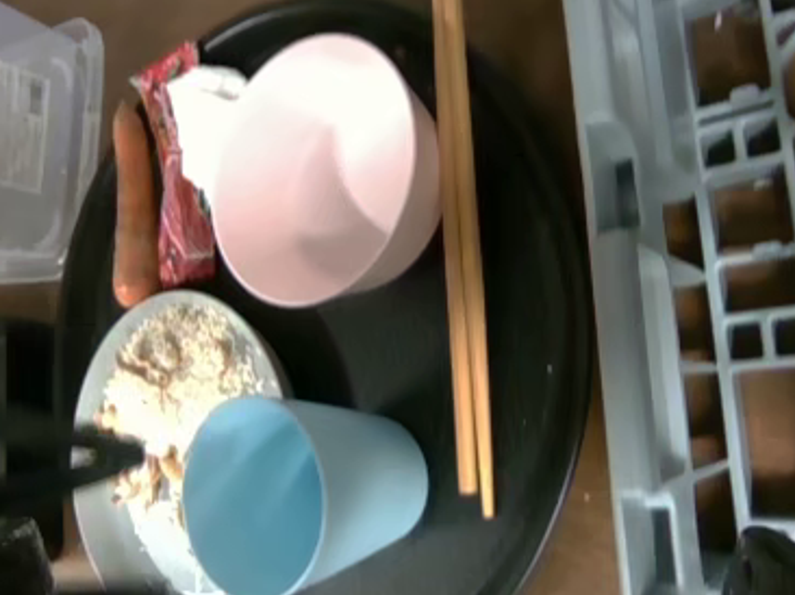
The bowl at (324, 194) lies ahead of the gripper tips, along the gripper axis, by 28.0 centimetres.
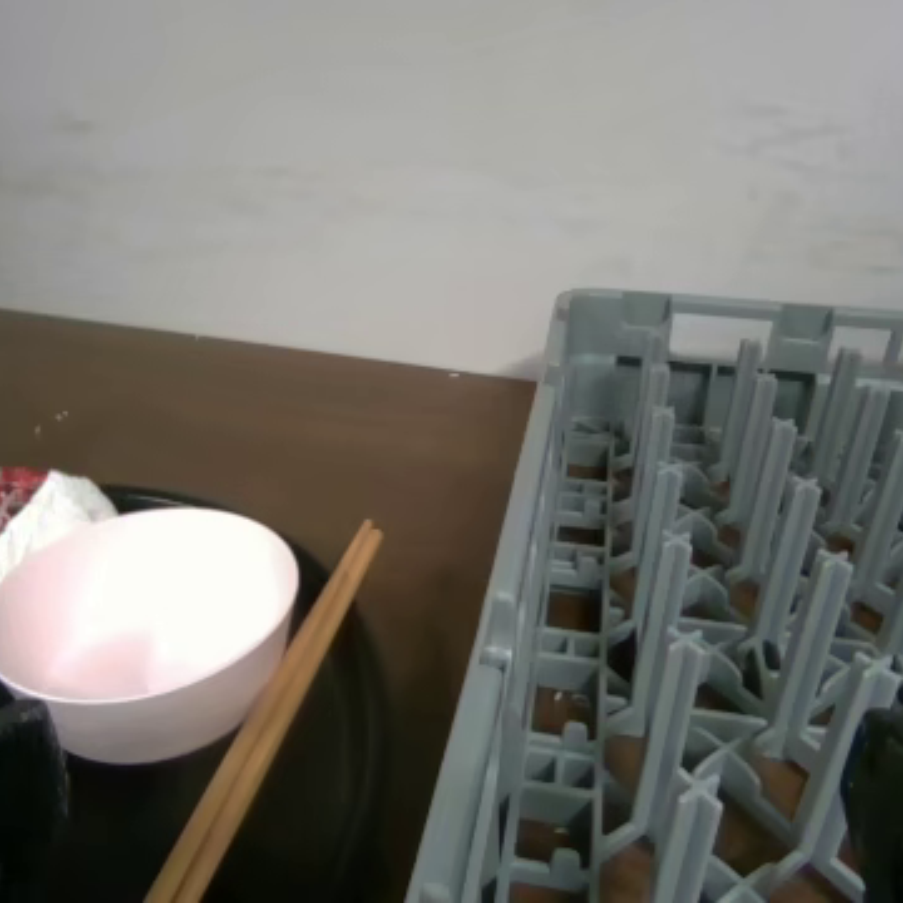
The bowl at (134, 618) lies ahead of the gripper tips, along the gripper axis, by 22.6 centimetres.
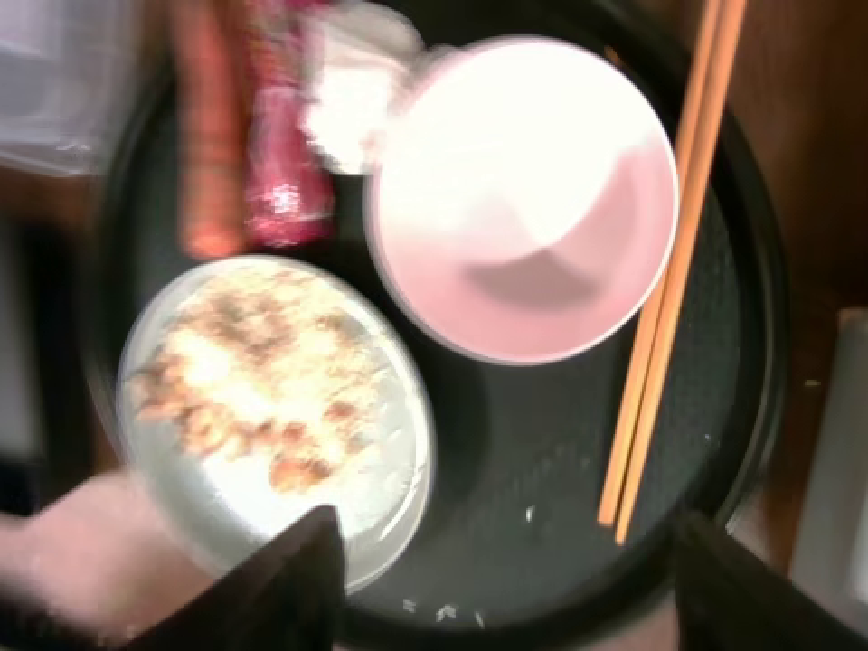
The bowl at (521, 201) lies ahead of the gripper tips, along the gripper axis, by 19.7 centimetres.
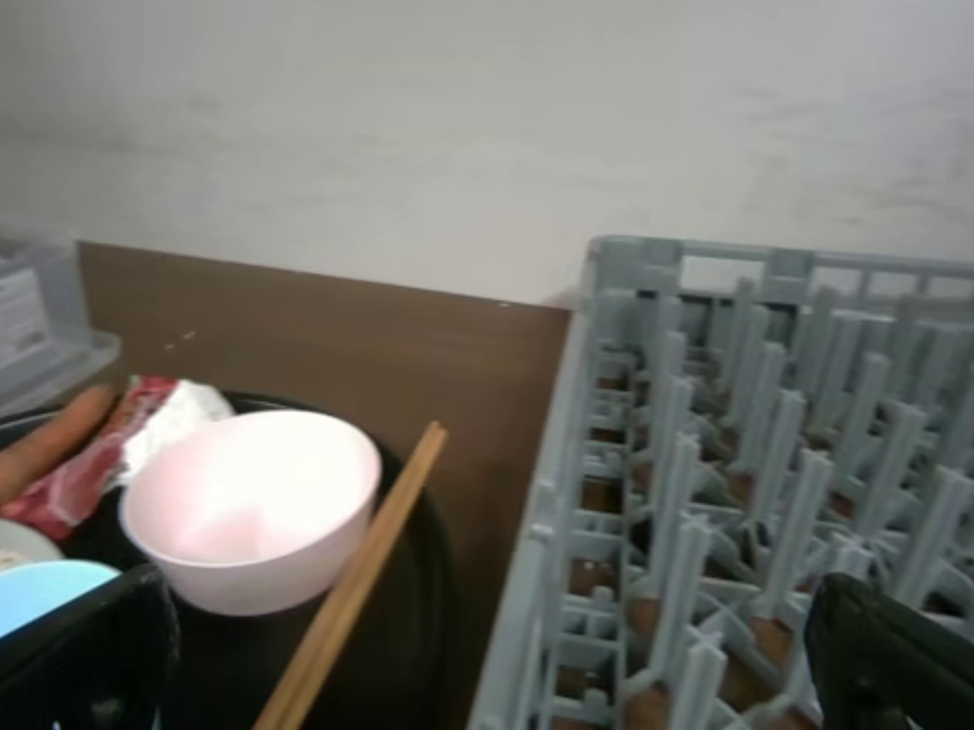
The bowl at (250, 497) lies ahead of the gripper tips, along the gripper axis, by 22.9 centimetres.
